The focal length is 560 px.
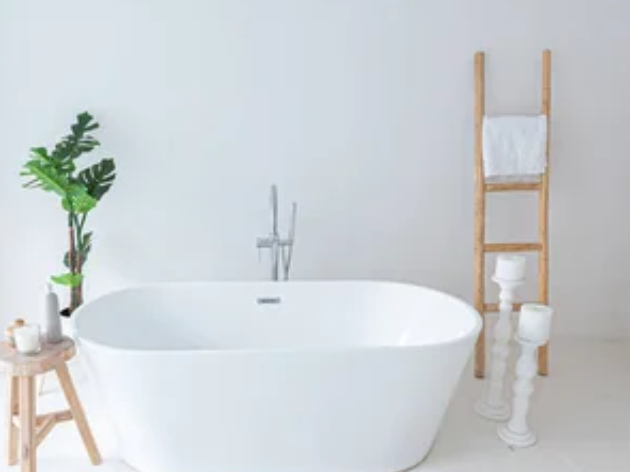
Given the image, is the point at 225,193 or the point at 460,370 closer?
the point at 460,370

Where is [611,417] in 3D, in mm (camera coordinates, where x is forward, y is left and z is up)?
(2437, -1195, -754)

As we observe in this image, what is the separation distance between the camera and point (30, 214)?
8.61 feet

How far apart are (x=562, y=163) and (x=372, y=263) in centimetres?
102

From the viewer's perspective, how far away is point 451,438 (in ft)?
7.32

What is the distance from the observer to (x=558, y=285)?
3090 mm

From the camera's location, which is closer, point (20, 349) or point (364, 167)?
point (20, 349)

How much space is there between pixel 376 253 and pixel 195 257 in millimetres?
911

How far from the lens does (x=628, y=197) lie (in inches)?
119

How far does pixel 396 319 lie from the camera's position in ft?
8.24

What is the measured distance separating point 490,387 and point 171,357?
4.62 ft

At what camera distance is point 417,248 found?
2939 mm

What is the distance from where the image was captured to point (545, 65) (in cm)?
273

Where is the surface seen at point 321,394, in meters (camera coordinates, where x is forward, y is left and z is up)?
(1.81, -0.01, -0.51)

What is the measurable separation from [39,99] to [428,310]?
1978mm

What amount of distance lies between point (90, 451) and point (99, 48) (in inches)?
68.6

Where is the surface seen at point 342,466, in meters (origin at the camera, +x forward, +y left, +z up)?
(1.94, -0.09, -0.81)

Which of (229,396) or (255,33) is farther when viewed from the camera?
(255,33)

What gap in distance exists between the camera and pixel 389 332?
8.26 ft

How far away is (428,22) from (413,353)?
63.5 inches

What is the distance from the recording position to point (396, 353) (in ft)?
5.92
